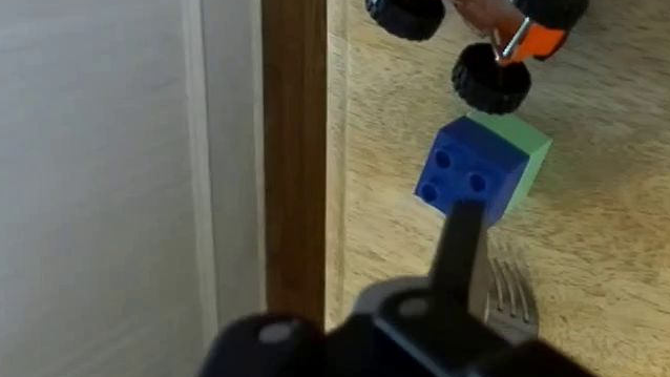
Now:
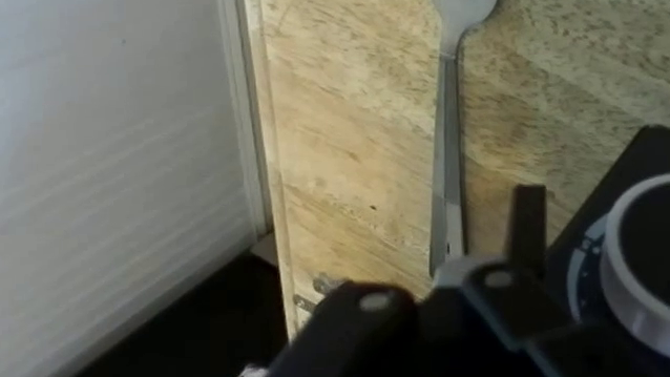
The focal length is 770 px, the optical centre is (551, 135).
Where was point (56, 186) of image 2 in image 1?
out of view
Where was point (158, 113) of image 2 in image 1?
[128, 320]
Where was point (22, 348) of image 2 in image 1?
out of view
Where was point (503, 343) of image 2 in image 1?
on the gripper
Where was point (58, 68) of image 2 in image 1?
[38, 284]
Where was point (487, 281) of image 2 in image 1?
on the gripper
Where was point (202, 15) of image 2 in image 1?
[179, 222]
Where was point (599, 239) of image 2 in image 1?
out of view
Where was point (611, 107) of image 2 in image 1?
out of view
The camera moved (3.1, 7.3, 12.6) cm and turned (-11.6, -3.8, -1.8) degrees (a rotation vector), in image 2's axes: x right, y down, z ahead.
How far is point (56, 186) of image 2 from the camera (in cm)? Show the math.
Same point in image 1: out of view, so can't triangulate
Depth by eye ≈ 150.6 cm
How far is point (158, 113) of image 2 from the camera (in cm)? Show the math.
Same point in image 1: (128, 320)
Lens distortion: small
Corrected for the turn = (128, 320) rotated by (11.6, 3.8, 1.8) degrees = (199, 146)
Disparity in x = 199 − 158 = 41 px
Pixels from centre = 199 − 551 = -352 px
Depth = (focal length × move right − pixels from centre × move ahead) ÷ disparity = (770 × 3.1 − (-352) × 12.6) ÷ 41 = (2387 − (-4435.2)) ÷ 41 = 6822.2 ÷ 41 = 166.4 cm
